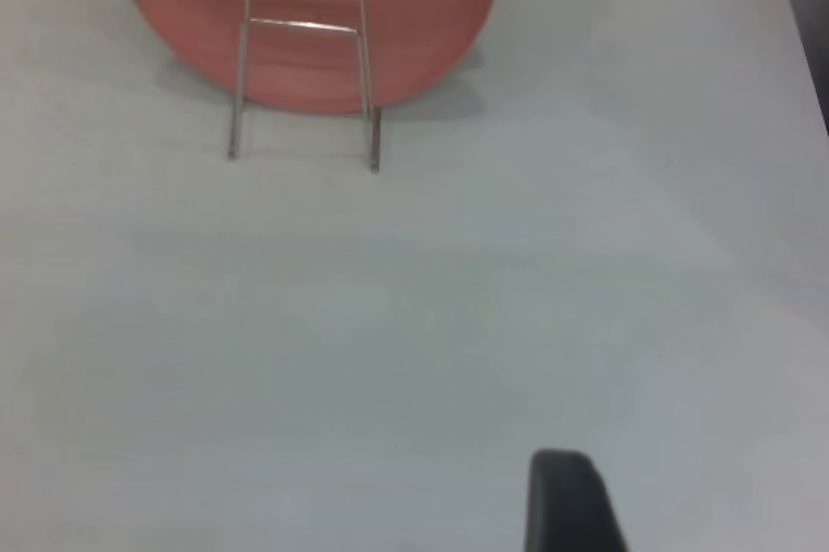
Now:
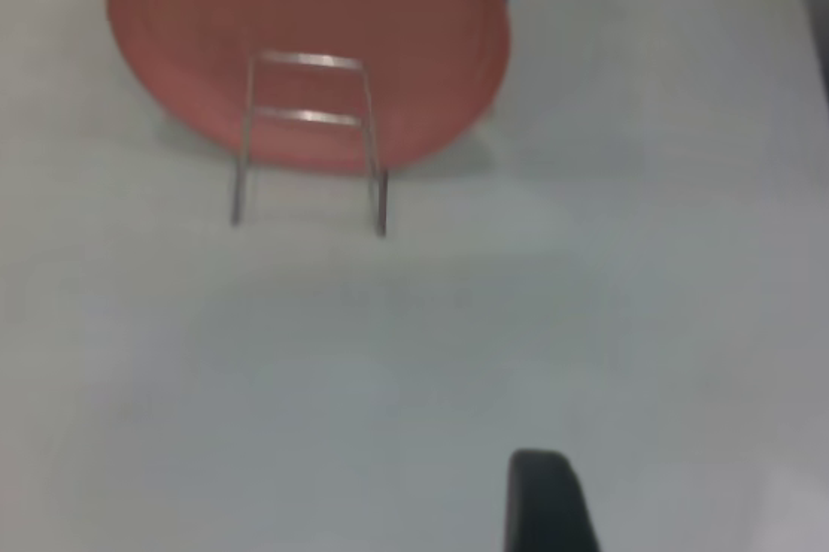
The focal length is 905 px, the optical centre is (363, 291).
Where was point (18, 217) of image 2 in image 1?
[17, 149]
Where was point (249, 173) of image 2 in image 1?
[245, 111]
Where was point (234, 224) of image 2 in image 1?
[231, 159]
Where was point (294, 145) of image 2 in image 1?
[289, 84]
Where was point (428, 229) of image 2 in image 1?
[421, 164]
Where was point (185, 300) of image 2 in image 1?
[181, 226]
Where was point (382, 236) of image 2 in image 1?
[376, 172]
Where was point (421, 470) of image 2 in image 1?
[416, 383]
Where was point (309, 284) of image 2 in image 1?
[304, 212]
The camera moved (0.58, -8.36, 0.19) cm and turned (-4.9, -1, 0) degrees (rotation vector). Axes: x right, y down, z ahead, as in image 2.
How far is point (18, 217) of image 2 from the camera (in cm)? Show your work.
Same point in image 1: (17, 149)
Lens distortion: small
Without the rotation = (17, 149) rotated by (4.9, 1, 0) degrees = (29, 70)
Disparity in y = 70 - 217 = -147 px
Pixels from centre = 70 - 291 = -221 px
Depth = (focal length × move down - pixels from centre × move ahead) / disparity = (905 × (-8.36) - (-221) × 0.19) / (-147) = (-7565.8 - (-41.99)) / (-147) = -7523.81 / (-147) = 51.2 cm
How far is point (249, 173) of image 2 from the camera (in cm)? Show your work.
Same point in image 1: (245, 111)
Lens distortion: small
Without the rotation = (245, 111) rotated by (4.9, 1, 0) degrees = (259, 29)
Disparity in y = 29 - 173 = -144 px
Pixels from centre = 29 - 291 = -262 px
Depth = (focal length × move down - pixels from centre × move ahead) / disparity = (905 × (-8.36) - (-262) × 0.19) / (-144) = (-7565.8 - (-49.78)) / (-144) = -7516.02 / (-144) = 52.2 cm
